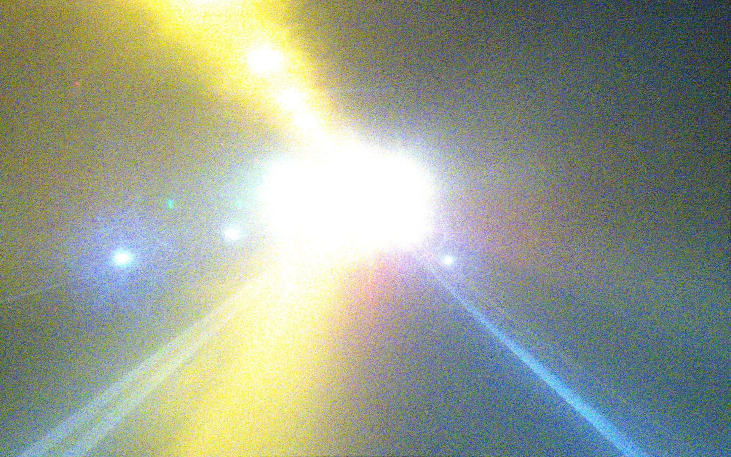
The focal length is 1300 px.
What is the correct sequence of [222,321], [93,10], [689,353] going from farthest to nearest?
[93,10] → [222,321] → [689,353]

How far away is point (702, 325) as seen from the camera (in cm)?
1271

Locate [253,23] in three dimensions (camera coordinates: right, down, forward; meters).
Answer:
(-2.09, -3.82, 25.03)

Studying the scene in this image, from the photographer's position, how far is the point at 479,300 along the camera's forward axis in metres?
19.9

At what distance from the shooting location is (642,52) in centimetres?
1558

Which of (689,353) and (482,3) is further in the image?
(482,3)

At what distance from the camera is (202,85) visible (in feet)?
119

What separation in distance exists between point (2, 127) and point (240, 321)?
1037 centimetres

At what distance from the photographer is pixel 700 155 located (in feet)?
45.0

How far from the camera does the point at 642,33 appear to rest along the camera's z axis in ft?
50.4

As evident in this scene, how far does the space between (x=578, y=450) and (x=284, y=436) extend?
76.6 inches

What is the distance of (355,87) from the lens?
138ft

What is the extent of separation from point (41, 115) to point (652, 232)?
1595cm

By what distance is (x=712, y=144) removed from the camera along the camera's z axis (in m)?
12.7

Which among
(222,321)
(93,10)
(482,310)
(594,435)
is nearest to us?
(594,435)

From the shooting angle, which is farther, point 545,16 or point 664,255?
point 545,16

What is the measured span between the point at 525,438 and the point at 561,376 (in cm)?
305

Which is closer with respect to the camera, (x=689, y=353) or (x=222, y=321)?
(x=689, y=353)

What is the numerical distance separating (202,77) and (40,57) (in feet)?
35.0

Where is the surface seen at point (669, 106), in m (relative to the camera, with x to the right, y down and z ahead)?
(3.48, -1.33, 14.81)

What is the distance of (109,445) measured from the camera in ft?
26.9

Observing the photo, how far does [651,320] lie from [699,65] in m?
2.93

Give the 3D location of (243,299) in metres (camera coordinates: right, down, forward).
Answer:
(-1.89, 1.19, 20.55)
